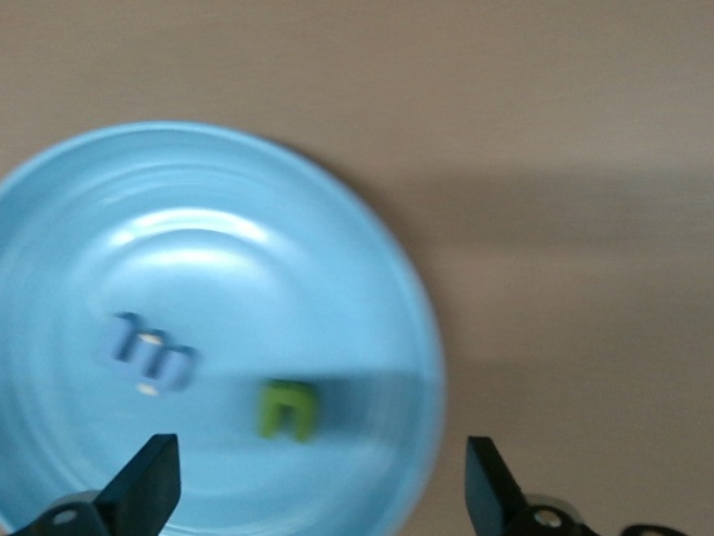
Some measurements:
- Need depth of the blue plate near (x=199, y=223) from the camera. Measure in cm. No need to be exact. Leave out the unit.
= 20
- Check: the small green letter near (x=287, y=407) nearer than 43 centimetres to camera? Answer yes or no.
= yes
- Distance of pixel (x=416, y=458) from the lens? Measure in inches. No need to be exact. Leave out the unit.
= 7
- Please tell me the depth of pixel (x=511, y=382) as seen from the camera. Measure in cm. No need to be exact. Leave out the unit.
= 21
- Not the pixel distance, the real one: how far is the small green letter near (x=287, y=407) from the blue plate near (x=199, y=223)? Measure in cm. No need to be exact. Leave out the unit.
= 8
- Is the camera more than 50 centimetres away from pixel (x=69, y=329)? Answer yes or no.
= no
